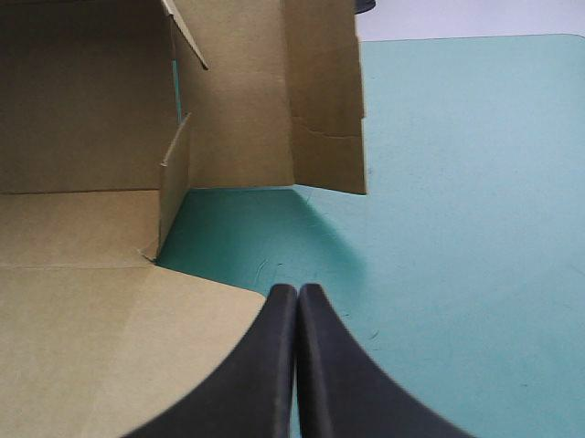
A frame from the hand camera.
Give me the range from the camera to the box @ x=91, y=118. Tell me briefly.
Somewhere near 0.408 metres.
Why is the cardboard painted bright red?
The cardboard isn't red; it's plain brown.
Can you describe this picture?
An open brown cardboard box with its flaps spread out sits on a teal surface, with a dark pointed gripper reaching in from the bottom edge.
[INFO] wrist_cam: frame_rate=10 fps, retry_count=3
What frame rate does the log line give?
The log line gives a frame rate of 10 fps.
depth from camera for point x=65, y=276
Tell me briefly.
It's roughly 0.349 metres from the lens.
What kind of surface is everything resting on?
Everything is resting on a flat, smooth teal surface.
